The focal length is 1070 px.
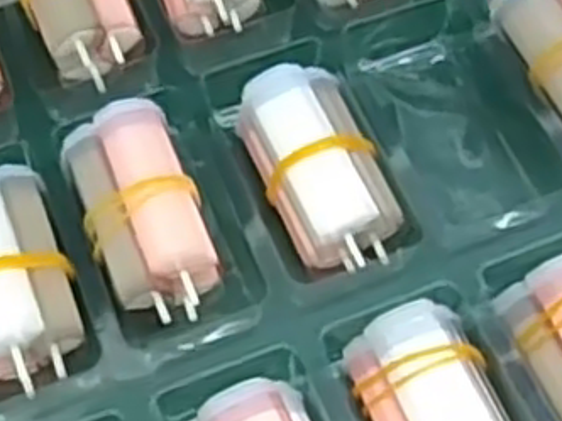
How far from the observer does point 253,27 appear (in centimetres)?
39.7

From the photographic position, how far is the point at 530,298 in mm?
322

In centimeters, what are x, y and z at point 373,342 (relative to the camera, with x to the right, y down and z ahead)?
(2.6, 3.8, 31.5)

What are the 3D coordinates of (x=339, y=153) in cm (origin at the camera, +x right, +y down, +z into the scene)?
(1.8, -1.8, 33.6)

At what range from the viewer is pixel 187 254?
323mm

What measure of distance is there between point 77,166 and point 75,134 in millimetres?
11

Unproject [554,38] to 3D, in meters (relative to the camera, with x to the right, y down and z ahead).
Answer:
(0.092, -0.059, 0.363)

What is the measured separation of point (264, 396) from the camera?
300 millimetres

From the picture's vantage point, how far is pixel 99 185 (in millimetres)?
337

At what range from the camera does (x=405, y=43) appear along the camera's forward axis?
0.402 m

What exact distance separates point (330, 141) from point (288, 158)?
1.4 cm

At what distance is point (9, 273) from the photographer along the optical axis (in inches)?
12.46

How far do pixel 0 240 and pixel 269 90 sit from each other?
9.8 centimetres

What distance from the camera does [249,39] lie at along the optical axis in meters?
0.398

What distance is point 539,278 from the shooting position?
0.322 m

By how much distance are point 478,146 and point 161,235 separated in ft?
0.404

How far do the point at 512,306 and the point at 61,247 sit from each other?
5.43 inches
